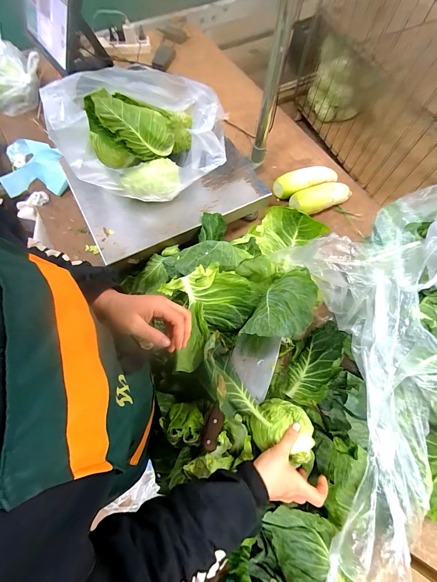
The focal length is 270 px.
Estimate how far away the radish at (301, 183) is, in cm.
91.4
